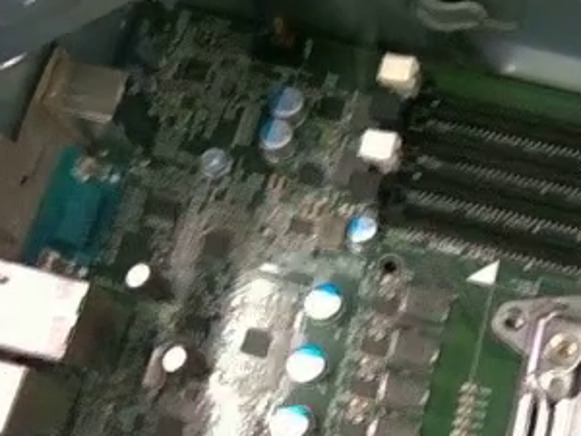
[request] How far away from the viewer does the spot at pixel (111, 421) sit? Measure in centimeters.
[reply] 18.7
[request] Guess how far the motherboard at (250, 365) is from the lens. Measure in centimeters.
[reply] 18.6
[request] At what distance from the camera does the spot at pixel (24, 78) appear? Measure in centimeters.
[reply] 17.8
